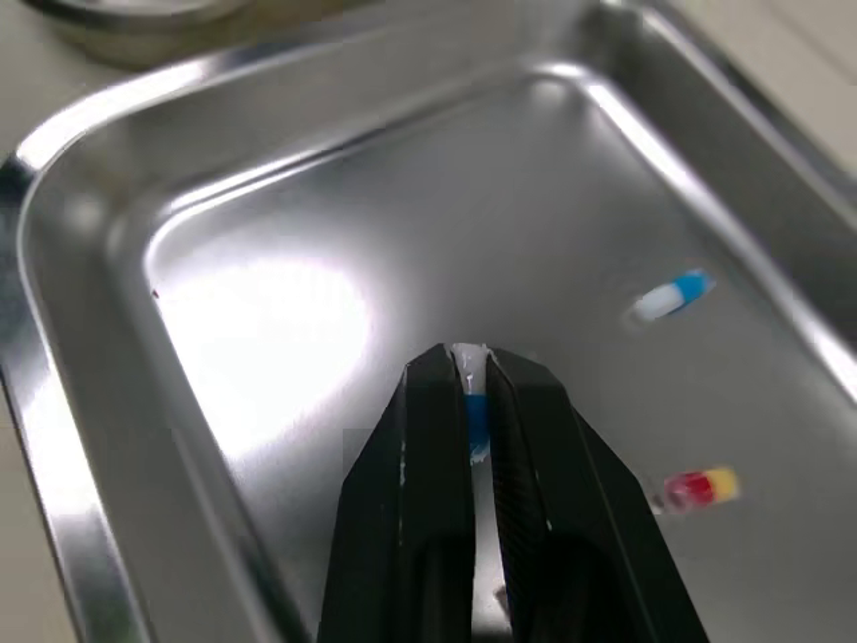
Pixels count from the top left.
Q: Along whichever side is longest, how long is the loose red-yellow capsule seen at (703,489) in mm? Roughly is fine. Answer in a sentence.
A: The estimate for the length of the loose red-yellow capsule seen at (703,489) is 19mm.
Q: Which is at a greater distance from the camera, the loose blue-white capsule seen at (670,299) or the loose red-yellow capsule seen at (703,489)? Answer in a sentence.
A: Ranking the loose blue-white capsule seen at (670,299) and the loose red-yellow capsule seen at (703,489) by depth, the farther comes out as the loose blue-white capsule.
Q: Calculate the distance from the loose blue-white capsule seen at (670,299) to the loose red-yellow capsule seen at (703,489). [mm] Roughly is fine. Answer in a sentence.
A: A string stretched from the loose blue-white capsule seen at (670,299) to the loose red-yellow capsule seen at (703,489) would measure 52mm.
